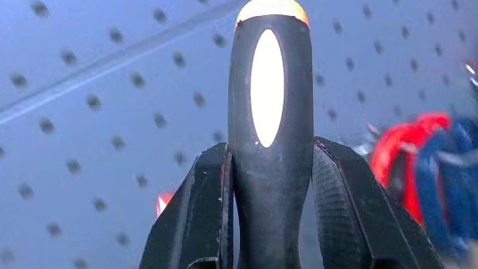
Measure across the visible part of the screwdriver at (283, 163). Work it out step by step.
Actual size: about 2.0 cm
Edge pixels: (234, 163), (311, 163)
Apparent size = 311 - 234 = 77 px
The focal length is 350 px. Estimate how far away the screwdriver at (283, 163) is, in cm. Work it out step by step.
Distance = focal length * actual size / apparent size = 350 * 2.0 / 77 = 9.1 cm
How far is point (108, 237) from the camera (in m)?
0.182
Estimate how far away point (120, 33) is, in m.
0.169
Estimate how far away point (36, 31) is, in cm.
15.8
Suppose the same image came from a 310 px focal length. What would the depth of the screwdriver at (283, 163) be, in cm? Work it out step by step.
Distance = focal length * actual size / apparent size = 310 * 2.0 / 77 = 8.1 cm
